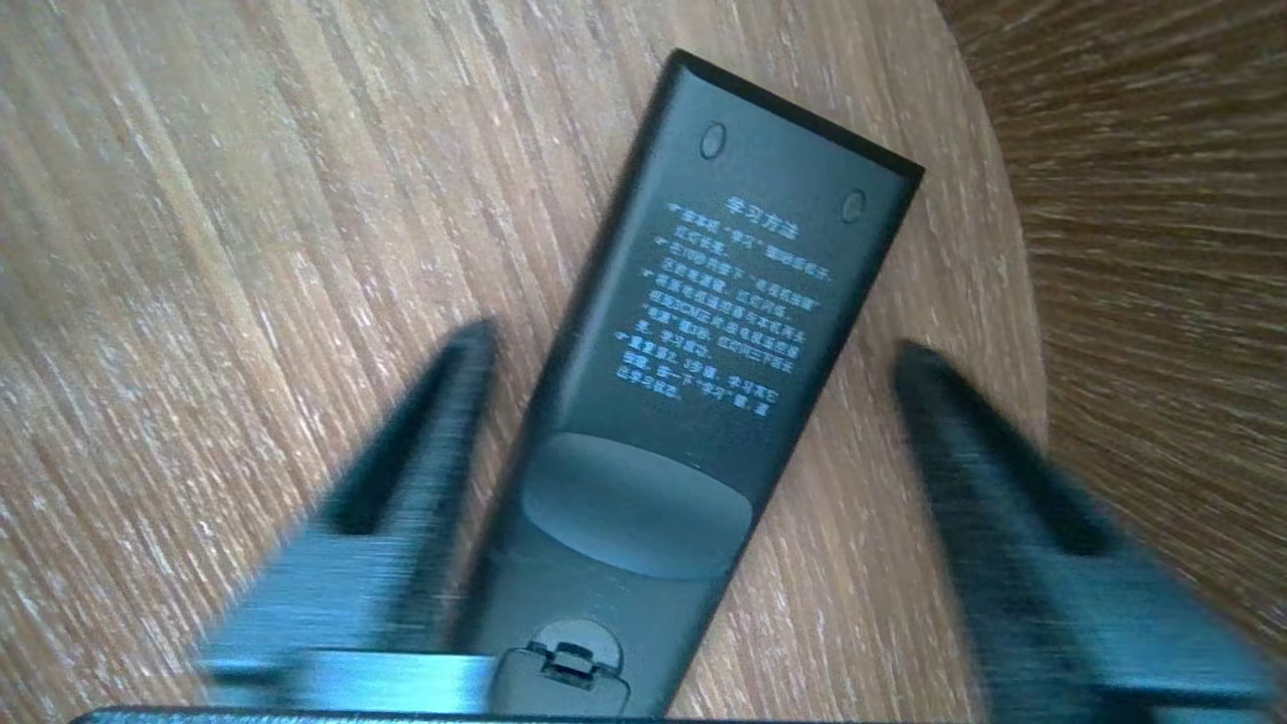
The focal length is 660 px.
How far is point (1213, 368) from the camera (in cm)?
9.8
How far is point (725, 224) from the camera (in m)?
0.111
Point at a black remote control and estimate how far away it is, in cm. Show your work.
Location: (761, 199)
Edges: (547, 362), (782, 471)
Size in the image = √((782 − 547)² + (471 − 362)²) = 259 px
True size ≈ 4.7 cm
Distance = focal length × true size / size in the image = 660 × 4.7 / 259 = 12.0 cm
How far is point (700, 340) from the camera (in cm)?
11.4
